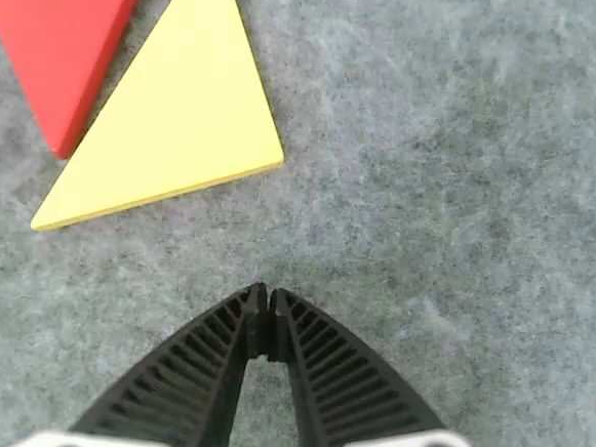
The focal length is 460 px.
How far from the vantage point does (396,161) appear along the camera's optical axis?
0.465 ft

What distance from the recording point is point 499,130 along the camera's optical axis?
14.3 cm

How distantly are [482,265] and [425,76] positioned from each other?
0.196 ft

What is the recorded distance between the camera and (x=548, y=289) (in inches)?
5.73

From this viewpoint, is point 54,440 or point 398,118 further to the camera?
point 398,118

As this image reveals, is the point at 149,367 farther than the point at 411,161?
No

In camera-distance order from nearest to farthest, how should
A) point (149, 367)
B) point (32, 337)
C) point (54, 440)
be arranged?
1. point (54, 440)
2. point (149, 367)
3. point (32, 337)

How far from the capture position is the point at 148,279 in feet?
0.425

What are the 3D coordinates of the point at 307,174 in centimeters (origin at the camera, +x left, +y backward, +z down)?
(-0.3, -13.6, -1.4)

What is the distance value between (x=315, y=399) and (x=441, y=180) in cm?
8.2

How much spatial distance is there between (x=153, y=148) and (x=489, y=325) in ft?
0.370

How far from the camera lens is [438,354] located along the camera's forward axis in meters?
0.141

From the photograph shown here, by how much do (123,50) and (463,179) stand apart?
0.356ft

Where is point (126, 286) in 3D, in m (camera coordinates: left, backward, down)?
(0.048, -0.129, 0.018)

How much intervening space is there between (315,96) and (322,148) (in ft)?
0.054

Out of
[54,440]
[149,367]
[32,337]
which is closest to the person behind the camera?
[54,440]

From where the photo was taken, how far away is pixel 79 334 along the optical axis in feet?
0.419

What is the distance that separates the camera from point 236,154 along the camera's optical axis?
0.441 feet

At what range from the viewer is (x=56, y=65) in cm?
13.0

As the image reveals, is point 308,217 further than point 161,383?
Yes

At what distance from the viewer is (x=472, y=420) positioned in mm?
141

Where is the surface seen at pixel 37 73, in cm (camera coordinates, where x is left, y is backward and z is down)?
(7.3, -13.0, -4.2)

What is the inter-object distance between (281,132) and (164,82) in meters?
0.037
